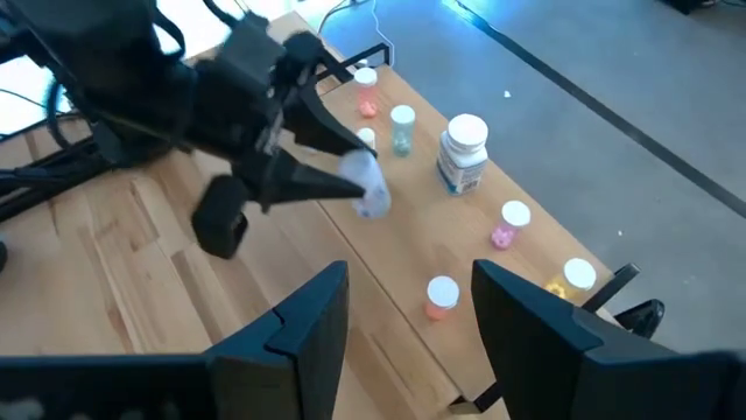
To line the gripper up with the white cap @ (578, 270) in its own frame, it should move 15.8 cm right and 10.5 cm down.
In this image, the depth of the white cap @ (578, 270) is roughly 32.3 cm.
